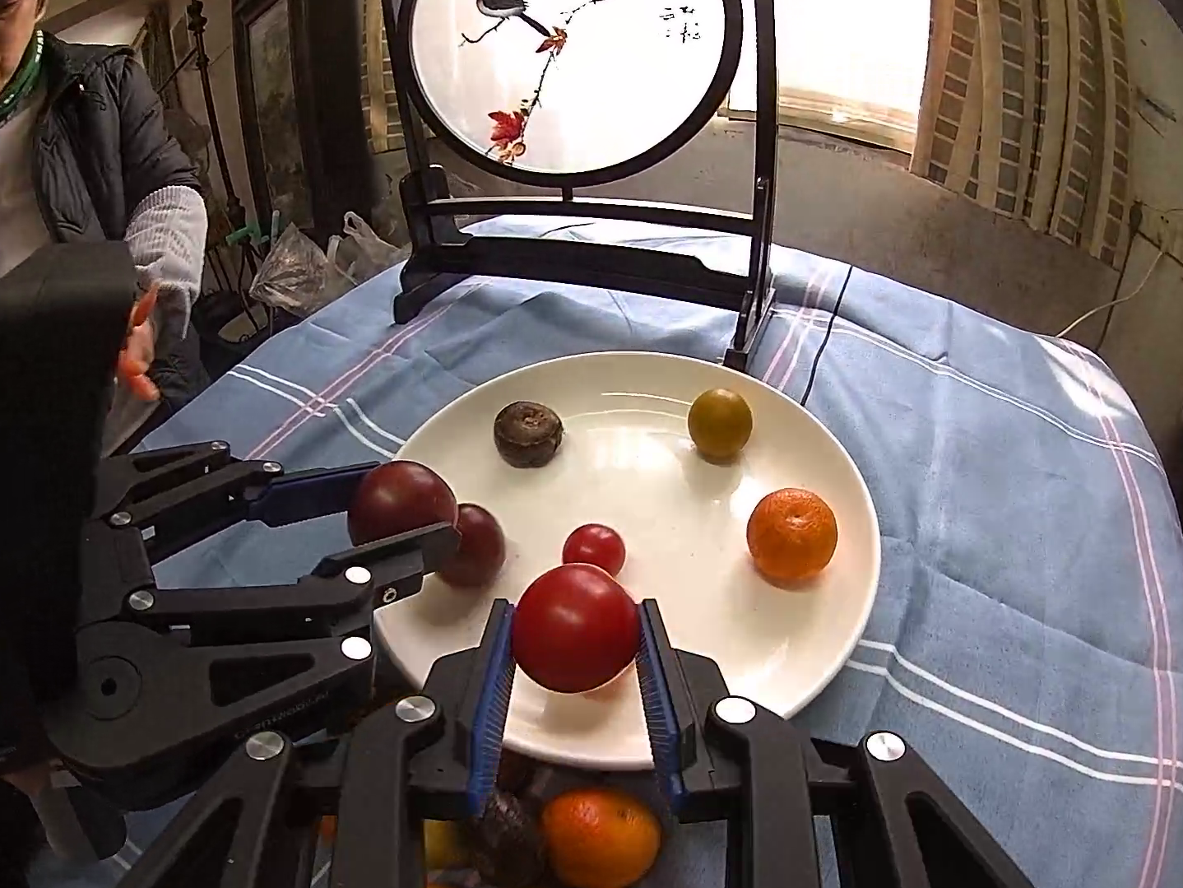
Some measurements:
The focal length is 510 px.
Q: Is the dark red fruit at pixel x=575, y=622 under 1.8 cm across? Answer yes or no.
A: No
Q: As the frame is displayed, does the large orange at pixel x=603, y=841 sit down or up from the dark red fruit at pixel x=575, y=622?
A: Down
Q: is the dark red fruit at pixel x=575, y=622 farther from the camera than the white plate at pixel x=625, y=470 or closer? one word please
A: Closer
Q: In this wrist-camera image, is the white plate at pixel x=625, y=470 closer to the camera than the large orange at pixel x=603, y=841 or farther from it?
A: Farther
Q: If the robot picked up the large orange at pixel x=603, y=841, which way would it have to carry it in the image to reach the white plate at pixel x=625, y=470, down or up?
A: Up
